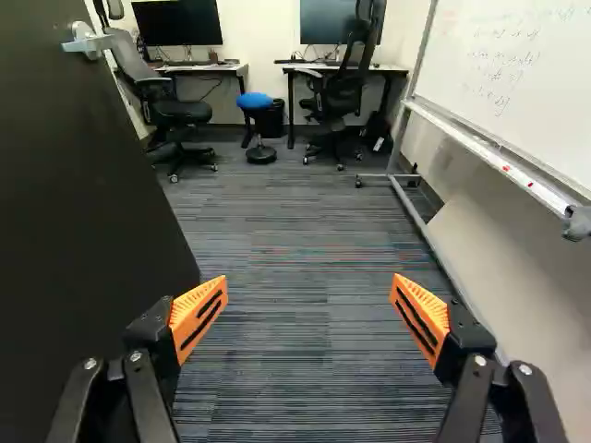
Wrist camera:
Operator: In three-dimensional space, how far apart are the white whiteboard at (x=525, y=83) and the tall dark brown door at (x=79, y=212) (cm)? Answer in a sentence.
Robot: The distance of the white whiteboard at (x=525, y=83) from the tall dark brown door at (x=79, y=212) is about 130.2 cm.
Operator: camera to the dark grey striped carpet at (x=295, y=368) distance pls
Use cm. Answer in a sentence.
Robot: In this image, the depth of the dark grey striped carpet at (x=295, y=368) is roughly 87.5 cm.
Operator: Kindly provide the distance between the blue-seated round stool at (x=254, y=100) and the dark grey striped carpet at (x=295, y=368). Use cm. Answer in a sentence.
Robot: A string stretched from the blue-seated round stool at (x=254, y=100) to the dark grey striped carpet at (x=295, y=368) would measure 196.7 cm.
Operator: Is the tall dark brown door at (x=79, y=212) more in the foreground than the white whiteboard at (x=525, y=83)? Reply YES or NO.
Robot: YES
